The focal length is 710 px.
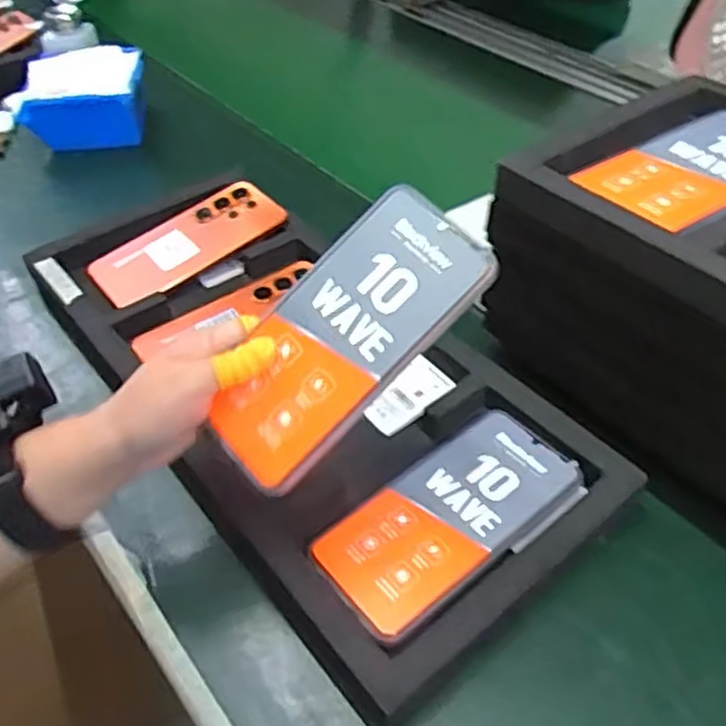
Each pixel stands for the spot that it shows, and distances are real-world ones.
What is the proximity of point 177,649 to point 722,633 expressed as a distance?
0.313 metres

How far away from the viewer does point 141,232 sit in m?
0.640

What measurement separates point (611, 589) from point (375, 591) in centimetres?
14.5

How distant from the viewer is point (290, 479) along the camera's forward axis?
372 mm

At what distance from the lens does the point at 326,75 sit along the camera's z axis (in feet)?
3.994

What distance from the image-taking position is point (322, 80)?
3.998 feet

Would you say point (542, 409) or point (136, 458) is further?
point (542, 409)

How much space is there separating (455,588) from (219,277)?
0.348m

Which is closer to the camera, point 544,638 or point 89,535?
point 544,638

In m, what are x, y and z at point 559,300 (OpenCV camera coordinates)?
(0.130, -0.041, 0.471)

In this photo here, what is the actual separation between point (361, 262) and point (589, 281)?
0.471 ft

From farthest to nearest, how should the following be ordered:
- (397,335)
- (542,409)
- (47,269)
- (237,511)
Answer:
(47,269) > (542,409) > (237,511) > (397,335)

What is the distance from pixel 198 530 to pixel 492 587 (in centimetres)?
19.8

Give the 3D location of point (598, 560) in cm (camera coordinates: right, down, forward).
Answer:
(14.6, 12.2, 44.5)

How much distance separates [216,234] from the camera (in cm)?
63.5

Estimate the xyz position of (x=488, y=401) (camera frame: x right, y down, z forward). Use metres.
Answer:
(0.089, 0.027, 0.507)

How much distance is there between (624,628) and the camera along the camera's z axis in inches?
16.46

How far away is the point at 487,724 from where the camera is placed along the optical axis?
37.8 cm

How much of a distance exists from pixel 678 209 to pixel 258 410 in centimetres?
27.3

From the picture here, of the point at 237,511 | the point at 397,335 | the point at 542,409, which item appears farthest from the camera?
the point at 542,409

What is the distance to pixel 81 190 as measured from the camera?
0.729m

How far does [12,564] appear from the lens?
37.9 cm

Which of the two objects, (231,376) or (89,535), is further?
(89,535)
